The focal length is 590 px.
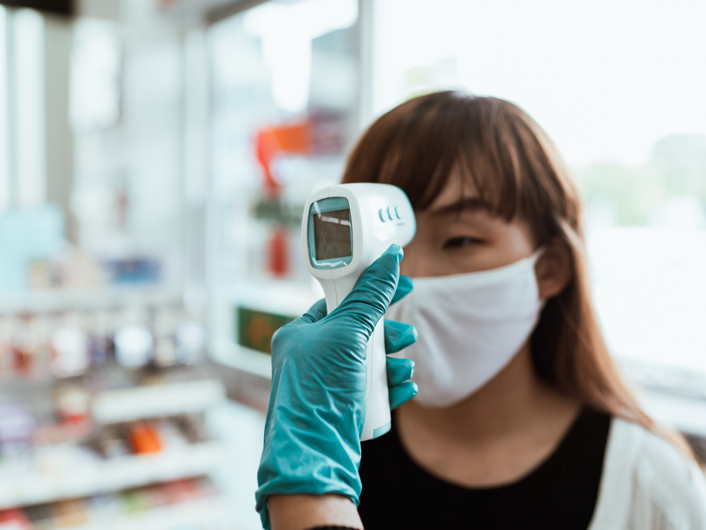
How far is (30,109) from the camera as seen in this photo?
402 cm

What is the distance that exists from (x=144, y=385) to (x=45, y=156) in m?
2.20

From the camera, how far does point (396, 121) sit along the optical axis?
3.49 feet

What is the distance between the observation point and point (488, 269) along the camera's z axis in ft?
3.45

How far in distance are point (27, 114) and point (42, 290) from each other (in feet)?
6.41

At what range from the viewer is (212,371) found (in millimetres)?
2939

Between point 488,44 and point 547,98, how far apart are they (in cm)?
33

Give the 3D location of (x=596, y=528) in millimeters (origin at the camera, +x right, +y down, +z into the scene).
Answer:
(417, 449, 1004)

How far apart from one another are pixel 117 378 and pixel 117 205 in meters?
1.21

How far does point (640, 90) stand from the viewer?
5.88ft

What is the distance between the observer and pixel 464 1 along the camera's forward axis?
86.9 inches

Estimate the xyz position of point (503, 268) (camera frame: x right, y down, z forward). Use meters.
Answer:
(0.27, 0.01, 1.05)

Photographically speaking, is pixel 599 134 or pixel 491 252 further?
pixel 599 134

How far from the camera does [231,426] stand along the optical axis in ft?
11.0

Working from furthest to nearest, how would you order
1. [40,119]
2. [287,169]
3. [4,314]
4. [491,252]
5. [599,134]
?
1. [40,119]
2. [287,169]
3. [4,314]
4. [599,134]
5. [491,252]

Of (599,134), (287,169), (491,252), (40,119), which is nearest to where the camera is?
(491,252)

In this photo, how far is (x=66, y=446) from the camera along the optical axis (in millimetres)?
2505

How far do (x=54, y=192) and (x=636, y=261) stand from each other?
373 centimetres

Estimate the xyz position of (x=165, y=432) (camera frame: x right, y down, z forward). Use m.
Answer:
(-0.86, 0.77, 2.76)

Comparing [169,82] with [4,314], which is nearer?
[4,314]

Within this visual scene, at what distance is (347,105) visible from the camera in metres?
2.76

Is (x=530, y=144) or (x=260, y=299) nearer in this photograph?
(x=530, y=144)

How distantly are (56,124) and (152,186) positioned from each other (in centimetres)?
106
